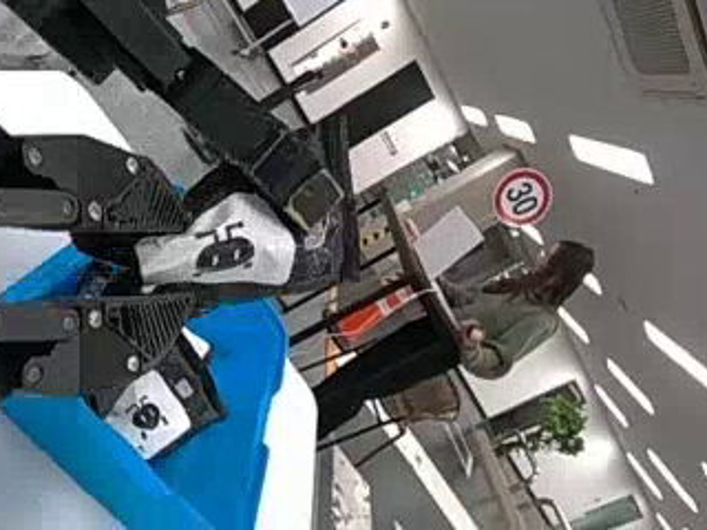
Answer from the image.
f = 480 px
point [412, 447] z distance from camera (m):
4.1
point [496, 486] z distance from camera (m):
6.1
point [370, 43] z distance from camera (m):
6.7
point [58, 486] z distance from camera (m):
0.3
point [575, 471] z distance from camera (m):
7.1
point [602, 427] z distance from camera (m):
7.2
depth reading for point [420, 133] (m):
7.2
line length point [420, 133] to point [602, 427] (m):
5.2
